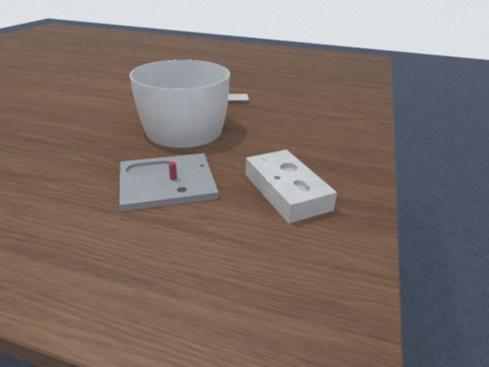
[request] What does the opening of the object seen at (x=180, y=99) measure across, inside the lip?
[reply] approx. 165 millimetres
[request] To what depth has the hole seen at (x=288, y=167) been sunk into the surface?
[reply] approx. 8 millimetres
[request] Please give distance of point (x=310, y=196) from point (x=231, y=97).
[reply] approx. 421 millimetres
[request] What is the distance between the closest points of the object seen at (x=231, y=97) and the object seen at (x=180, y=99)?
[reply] approx. 80 millimetres
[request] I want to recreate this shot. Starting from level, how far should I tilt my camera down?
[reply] approx. 33 deg
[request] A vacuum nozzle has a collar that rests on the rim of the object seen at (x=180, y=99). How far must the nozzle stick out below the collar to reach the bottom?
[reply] approx. 103 millimetres
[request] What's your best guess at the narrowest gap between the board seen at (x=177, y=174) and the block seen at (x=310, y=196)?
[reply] approx. 53 millimetres
